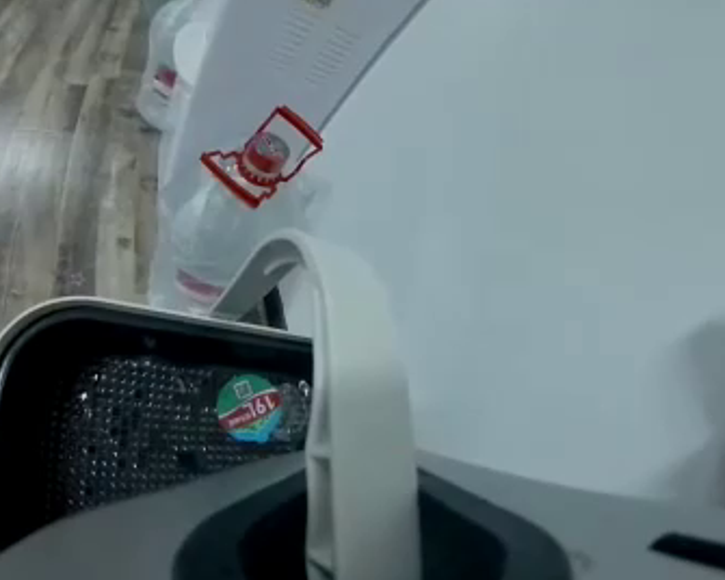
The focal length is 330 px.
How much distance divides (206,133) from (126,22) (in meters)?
1.187

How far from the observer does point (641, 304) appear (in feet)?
0.891

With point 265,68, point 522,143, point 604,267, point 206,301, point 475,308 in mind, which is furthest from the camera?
point 206,301

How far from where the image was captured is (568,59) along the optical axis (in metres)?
0.300

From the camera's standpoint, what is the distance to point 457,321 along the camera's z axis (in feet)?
1.468

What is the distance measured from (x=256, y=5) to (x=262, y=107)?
0.664 feet

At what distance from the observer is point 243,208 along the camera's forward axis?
1.629 ft

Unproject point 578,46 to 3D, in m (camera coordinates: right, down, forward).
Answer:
(0.252, -0.282, 0.287)

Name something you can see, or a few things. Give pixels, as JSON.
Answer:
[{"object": "round sticker", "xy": [249, 407]}, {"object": "handle", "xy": [356, 446]}]

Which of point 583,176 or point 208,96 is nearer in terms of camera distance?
point 583,176

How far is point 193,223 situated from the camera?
47.0cm

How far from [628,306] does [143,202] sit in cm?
107.5

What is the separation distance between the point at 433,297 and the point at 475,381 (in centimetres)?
13.4

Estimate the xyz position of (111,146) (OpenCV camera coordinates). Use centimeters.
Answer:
(-76.5, -44.1, 80.1)

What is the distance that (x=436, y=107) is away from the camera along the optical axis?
45.2 cm

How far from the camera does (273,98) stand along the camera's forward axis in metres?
0.558

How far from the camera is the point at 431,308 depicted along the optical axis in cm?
48.2

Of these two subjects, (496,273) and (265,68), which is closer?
(496,273)
